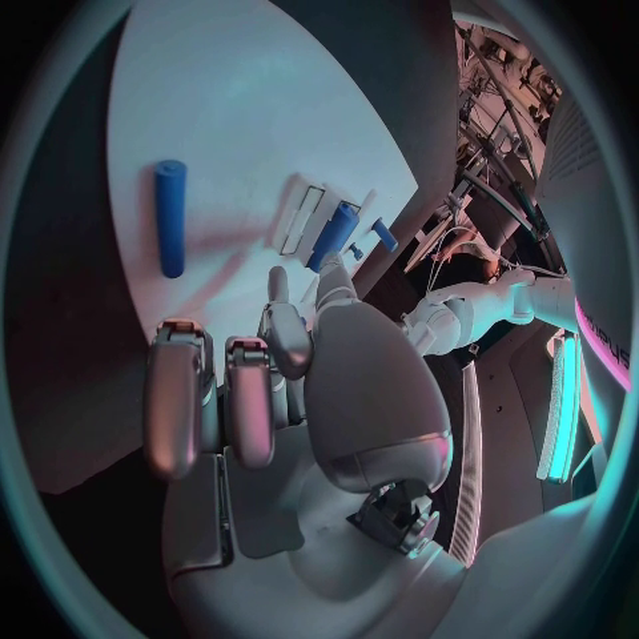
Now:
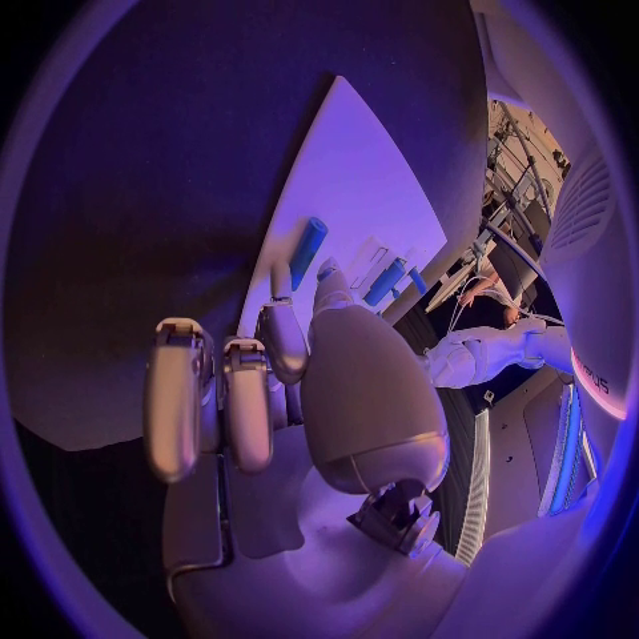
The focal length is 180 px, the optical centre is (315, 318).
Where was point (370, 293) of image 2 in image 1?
[315, 256]
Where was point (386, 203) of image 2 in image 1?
[307, 118]
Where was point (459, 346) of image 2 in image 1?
[441, 308]
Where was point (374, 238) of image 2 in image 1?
[302, 177]
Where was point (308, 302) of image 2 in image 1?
[226, 284]
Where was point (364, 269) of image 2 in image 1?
[294, 224]
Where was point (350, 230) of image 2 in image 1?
[252, 168]
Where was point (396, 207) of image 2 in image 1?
[327, 125]
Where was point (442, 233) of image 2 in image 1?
[413, 180]
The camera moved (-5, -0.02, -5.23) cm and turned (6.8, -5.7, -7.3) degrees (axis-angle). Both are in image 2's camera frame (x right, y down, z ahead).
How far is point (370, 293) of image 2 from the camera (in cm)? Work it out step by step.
Same point in image 1: (315, 256)
Lens distortion: too large to triangulate
Depth by eye ≈ 22.6 cm
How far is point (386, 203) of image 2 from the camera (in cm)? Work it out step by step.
Same point in image 1: (307, 118)
Lens distortion: too large to triangulate
Depth by eye ≈ 14.5 cm
